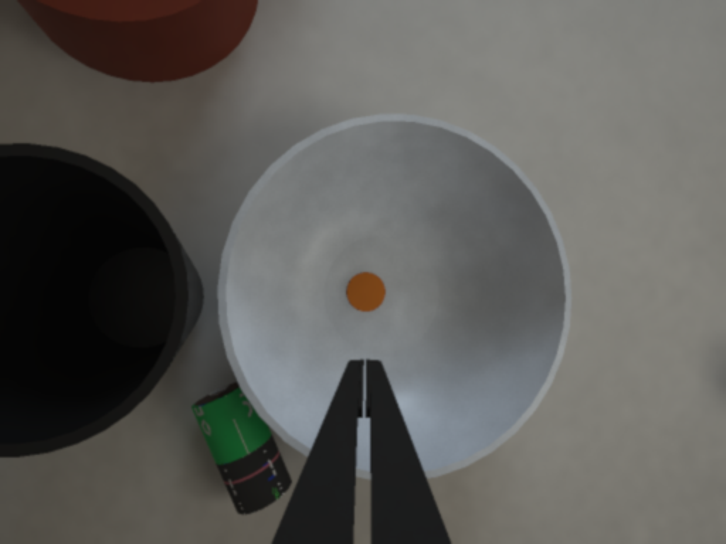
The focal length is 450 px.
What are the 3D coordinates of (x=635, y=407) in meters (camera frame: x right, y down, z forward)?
(0.154, 0.077, 0.255)

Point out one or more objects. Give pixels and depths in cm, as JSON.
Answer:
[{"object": "coin", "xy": [366, 292], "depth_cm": 22.1}, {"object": "battery", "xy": [243, 449], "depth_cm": 18.7}, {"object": "bowl", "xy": [436, 268], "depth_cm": 23.1}, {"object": "cup", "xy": [82, 298], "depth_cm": 19.4}]

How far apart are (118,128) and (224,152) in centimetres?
4.8

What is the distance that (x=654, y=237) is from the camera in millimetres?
263

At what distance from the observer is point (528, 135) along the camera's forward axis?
0.822 ft

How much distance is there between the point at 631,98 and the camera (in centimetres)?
26.6

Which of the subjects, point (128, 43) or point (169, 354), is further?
point (128, 43)

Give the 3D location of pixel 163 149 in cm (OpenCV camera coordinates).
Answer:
(-9.4, -5.8, 21.2)

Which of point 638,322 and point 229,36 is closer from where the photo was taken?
point 229,36

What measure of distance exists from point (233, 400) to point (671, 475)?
24.8 cm

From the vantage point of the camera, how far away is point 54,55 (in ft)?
0.67

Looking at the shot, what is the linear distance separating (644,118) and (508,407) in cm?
19.5

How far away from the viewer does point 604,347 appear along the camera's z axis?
0.25 metres

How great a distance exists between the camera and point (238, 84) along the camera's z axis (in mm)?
220

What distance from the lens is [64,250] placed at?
0.549ft

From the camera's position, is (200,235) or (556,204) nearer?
(200,235)

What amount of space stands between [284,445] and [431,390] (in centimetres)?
7.5

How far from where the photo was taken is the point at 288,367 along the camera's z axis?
19.9 centimetres
